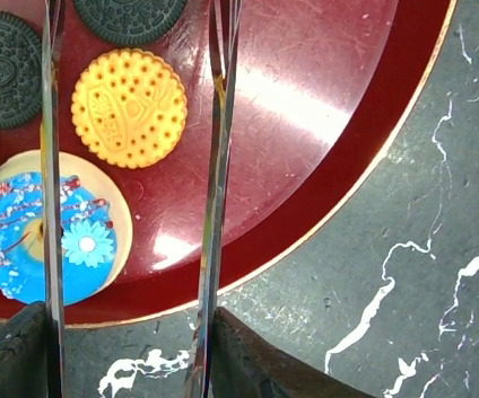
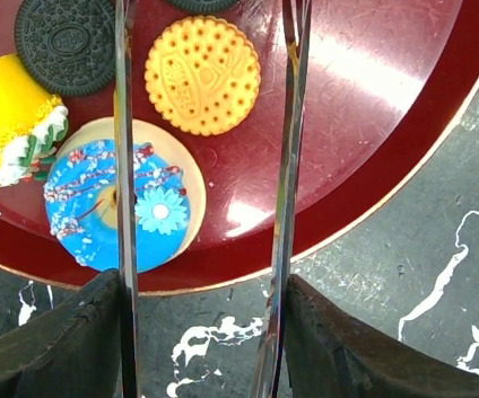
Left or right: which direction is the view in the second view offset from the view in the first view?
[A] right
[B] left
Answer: B
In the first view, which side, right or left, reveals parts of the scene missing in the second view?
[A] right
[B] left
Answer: A
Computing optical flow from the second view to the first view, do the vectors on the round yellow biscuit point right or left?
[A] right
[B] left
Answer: B
